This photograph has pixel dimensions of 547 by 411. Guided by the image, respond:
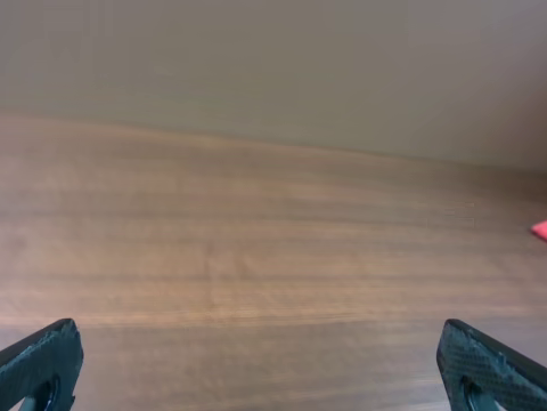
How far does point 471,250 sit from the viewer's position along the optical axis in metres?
0.485

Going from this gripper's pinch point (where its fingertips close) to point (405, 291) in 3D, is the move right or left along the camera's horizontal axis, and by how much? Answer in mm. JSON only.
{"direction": "right", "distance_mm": 139}

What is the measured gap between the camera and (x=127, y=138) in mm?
529

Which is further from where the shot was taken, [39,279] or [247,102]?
[247,102]

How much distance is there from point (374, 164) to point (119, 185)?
42.5 cm

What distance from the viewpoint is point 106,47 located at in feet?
1.626

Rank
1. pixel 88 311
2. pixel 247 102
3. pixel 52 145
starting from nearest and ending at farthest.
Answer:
pixel 88 311 < pixel 52 145 < pixel 247 102

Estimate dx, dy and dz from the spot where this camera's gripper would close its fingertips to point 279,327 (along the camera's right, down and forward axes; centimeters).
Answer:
(0.9, 6.7, 21.3)

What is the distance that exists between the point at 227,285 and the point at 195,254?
0.166ft

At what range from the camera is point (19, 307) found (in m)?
0.266

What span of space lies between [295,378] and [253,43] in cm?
44.9

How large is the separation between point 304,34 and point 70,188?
384 mm

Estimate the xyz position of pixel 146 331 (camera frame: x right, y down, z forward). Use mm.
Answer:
(-96, 95, 275)

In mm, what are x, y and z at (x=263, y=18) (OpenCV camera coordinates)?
(-14, -262, 519)

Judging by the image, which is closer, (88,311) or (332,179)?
(88,311)

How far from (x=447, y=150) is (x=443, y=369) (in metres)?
0.718

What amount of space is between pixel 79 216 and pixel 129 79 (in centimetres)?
25.1

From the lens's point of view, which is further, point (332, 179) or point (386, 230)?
point (332, 179)

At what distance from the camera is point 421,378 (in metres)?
0.298

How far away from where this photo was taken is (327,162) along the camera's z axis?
61.7cm

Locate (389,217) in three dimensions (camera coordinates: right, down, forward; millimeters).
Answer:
(157, 16, 508)

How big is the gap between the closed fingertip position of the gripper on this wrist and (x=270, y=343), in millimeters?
212

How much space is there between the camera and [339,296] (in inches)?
14.05

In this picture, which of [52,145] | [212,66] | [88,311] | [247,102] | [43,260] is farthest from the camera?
[247,102]

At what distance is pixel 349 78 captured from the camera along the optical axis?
0.598m

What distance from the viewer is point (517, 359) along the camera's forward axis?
7.2 centimetres

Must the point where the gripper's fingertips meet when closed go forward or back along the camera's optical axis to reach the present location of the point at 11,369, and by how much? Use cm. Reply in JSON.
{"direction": "back", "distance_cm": 2.7}
